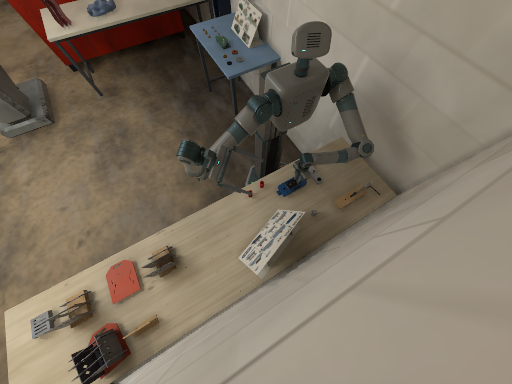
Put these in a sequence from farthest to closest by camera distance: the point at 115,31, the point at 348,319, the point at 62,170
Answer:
the point at 115,31 > the point at 62,170 > the point at 348,319

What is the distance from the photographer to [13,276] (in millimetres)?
1914

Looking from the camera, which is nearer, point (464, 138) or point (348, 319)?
point (348, 319)

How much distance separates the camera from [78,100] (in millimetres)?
2864

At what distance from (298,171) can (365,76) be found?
84.9 centimetres

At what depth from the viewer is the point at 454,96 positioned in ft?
3.154

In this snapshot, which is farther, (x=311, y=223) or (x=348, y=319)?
(x=311, y=223)

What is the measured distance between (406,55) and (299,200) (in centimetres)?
102.8

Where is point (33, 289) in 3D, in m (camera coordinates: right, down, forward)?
(-2.214, 0.970, 1.871)

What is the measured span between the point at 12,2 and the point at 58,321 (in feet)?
12.386

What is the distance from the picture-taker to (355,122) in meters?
1.039

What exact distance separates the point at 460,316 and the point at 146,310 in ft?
4.464

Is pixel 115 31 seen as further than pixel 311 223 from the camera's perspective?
Yes

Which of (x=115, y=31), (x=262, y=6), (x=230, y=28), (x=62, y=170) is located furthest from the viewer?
(x=115, y=31)

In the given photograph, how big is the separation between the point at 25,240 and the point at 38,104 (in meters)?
1.913

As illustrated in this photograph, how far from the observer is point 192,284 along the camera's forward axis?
113.6cm

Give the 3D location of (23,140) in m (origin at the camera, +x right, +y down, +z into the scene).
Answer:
(-3.172, -0.703, 2.565)

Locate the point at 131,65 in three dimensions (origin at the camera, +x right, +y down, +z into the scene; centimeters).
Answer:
(-211.3, -214.7, 319.1)

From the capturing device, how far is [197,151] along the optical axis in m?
0.657

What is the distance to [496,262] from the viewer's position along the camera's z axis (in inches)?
6.24

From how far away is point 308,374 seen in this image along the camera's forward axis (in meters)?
0.166

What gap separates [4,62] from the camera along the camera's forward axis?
3.180m

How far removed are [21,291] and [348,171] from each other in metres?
3.272
